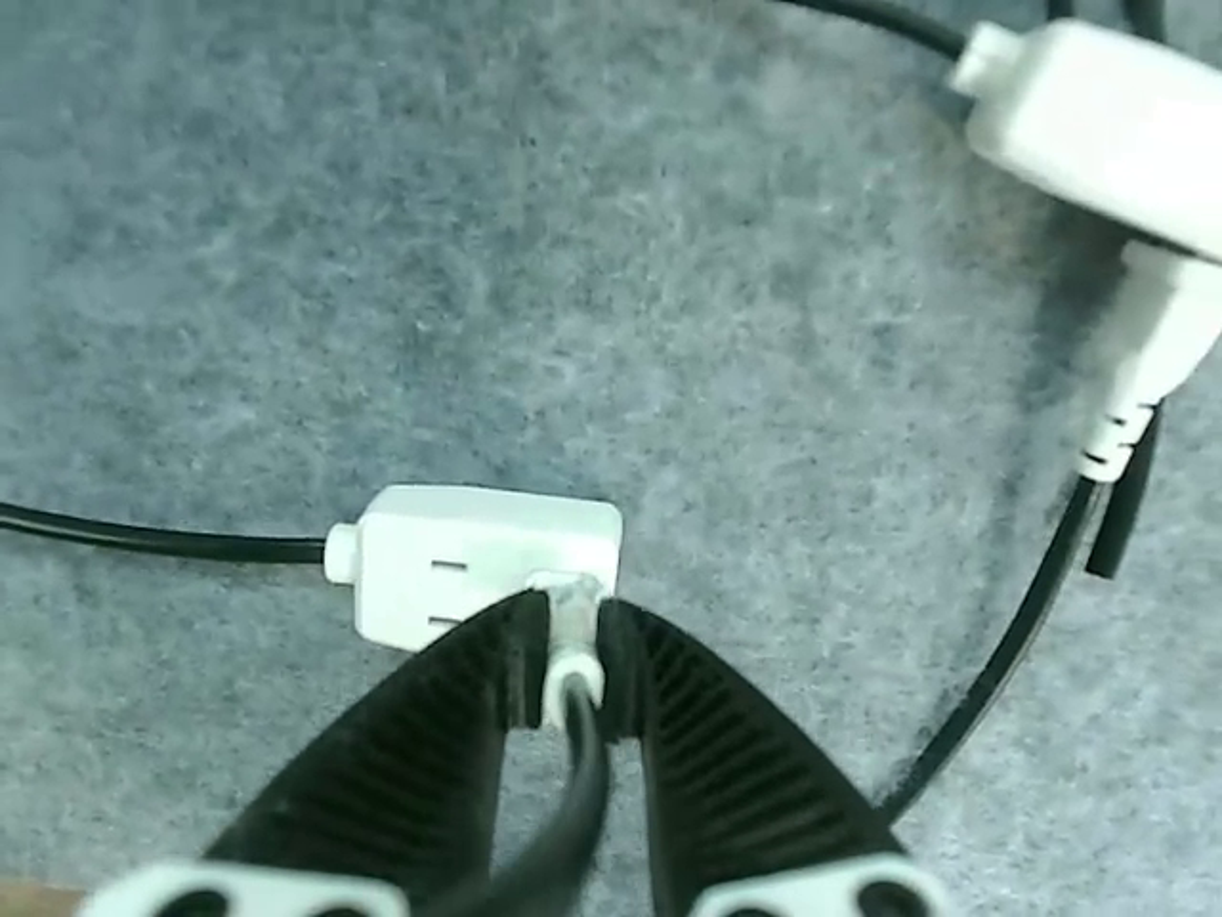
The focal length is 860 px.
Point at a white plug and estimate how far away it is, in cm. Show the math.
Pixel: (430, 554)
Edge pixels: (325, 568), (617, 568)
Size in pixels = 617 - 325 = 292 px
Actual size ≈ 5.7 cm
Depth = focal length × actual size / size in pixels = 860 × 5.7 / 292 = 16.8 cm
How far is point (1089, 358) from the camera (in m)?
0.156
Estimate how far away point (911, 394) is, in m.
0.160
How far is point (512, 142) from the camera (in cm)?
14.8
